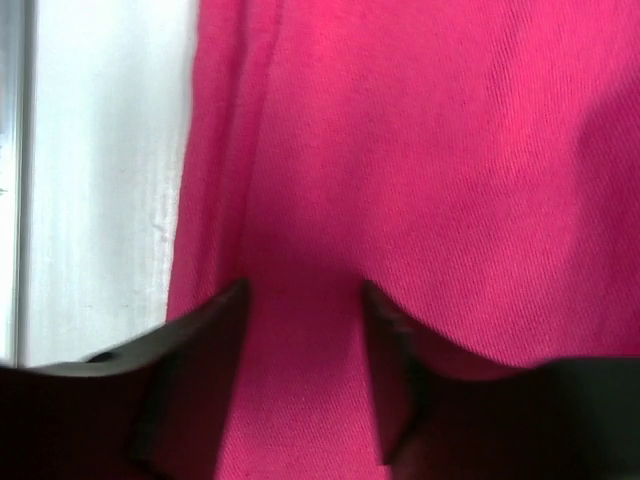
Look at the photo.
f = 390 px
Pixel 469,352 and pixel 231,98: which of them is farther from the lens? Pixel 231,98
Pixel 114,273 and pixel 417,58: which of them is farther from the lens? Pixel 114,273
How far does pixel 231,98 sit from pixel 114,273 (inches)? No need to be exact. 3 inches
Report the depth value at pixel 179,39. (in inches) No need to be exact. 5 inches
